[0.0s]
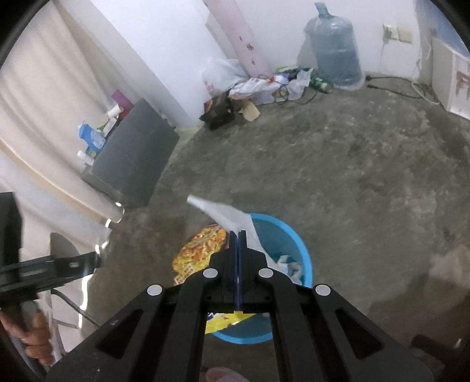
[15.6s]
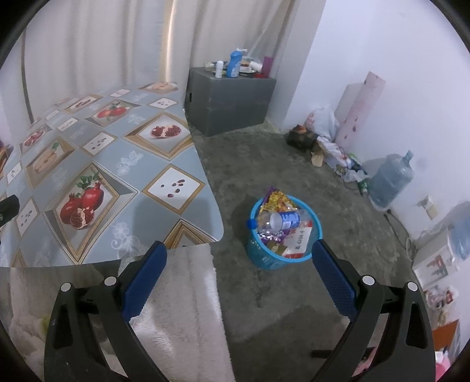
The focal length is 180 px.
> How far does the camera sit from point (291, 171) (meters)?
The estimated depth of point (291, 171) from the camera is 1.053 metres.
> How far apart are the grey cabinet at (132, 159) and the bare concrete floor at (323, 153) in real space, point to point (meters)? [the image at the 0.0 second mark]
In the real scene, the grey cabinet at (132, 159) and the bare concrete floor at (323, 153) are separated by 0.914 metres, point to point.
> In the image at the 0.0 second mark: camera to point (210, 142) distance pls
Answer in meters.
The depth of point (210, 142) is 0.921 metres.
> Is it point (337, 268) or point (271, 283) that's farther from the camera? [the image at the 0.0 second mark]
Comparing point (337, 268) with point (271, 283), the object at greater depth is point (337, 268).
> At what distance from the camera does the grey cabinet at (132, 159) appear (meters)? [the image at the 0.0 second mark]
The grey cabinet at (132, 159) lies at roughly 0.844 metres from the camera.
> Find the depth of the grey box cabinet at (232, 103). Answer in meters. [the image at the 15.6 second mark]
The distance from the camera to the grey box cabinet at (232, 103) is 1.004 metres.
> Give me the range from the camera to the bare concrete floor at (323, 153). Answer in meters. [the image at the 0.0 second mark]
In camera coordinates, the bare concrete floor at (323, 153) has a depth of 0.578 metres.
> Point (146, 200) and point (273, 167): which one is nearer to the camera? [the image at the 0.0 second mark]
Measured from the camera, the closer of point (146, 200) and point (273, 167) is point (273, 167).
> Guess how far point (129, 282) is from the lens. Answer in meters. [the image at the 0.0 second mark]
The camera is separated from point (129, 282) by 0.691 metres.
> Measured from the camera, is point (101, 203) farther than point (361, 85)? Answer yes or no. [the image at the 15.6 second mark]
no
